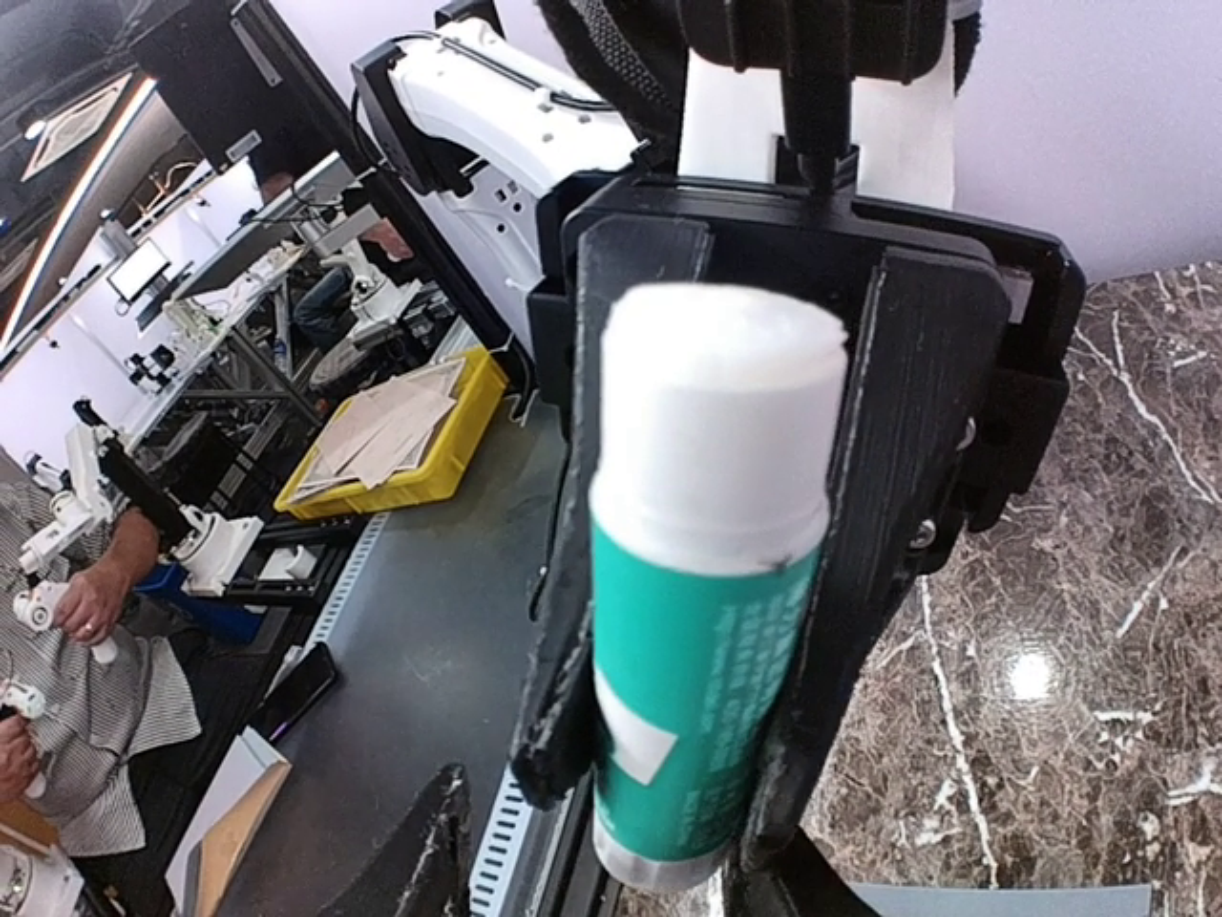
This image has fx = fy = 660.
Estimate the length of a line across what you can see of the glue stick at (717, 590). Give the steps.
True span ≈ 1.7 cm
Edges: (595, 581), (806, 597)
Span in the image = √((806 − 595)² + (597 − 581)²) = 212 px
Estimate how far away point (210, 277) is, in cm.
84.4
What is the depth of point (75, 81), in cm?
306.3
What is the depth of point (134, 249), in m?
2.63
